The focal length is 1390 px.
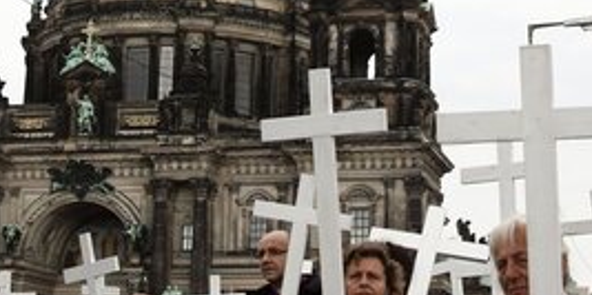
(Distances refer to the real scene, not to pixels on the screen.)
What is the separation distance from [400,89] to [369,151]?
132 inches

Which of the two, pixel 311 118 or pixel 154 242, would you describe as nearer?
pixel 311 118

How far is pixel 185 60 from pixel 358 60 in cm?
741

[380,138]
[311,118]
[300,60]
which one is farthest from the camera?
[300,60]

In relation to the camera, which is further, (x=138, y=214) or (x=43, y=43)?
(x=43, y=43)

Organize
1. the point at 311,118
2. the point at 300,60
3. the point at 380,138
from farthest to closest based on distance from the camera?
the point at 300,60 → the point at 380,138 → the point at 311,118

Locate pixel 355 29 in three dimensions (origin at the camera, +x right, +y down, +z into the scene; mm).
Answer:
(2456, -4823, 56844)

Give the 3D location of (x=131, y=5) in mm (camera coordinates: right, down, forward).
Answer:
(-7281, -6302, 61703)

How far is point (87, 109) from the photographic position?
5693 centimetres

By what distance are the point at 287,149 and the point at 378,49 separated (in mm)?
5983

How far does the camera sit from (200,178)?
178 ft

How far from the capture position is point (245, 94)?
61283 millimetres

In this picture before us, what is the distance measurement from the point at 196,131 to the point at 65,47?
37.1ft

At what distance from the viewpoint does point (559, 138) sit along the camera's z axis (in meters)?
5.01

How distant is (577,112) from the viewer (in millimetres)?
4971

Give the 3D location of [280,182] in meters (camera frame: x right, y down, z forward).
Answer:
(-0.60, 1.38, 54.37)

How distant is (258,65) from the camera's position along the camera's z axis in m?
61.9

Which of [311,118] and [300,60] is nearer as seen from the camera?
[311,118]

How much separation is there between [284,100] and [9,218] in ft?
44.1

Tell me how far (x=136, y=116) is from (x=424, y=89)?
11.8 metres

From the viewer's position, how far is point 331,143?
6.66m

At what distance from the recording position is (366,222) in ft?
173

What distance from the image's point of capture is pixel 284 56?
205 ft
